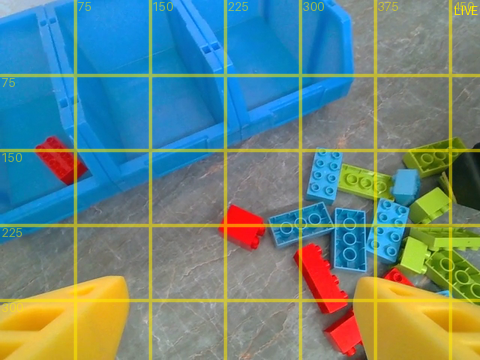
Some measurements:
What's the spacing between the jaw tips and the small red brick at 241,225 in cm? 21.4 cm.
